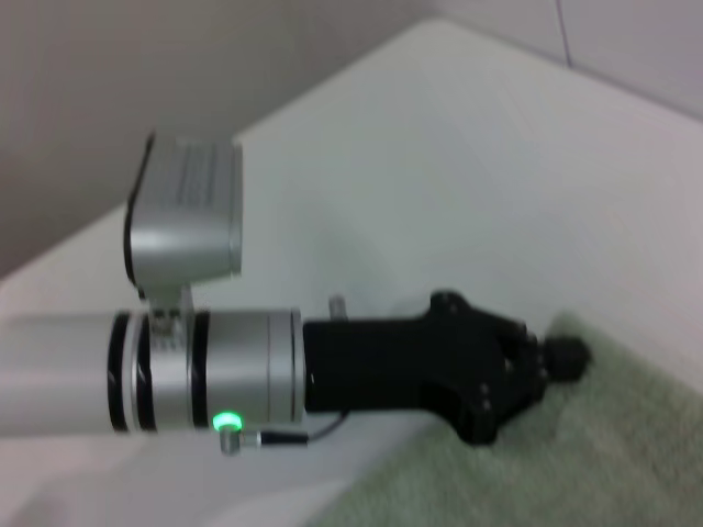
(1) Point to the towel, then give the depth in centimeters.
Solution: <571, 473>, 30.7 cm
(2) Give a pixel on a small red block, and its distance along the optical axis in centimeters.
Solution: small red block not visible
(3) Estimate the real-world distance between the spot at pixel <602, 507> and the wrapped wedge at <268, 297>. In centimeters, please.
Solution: no wrapped wedge in this image
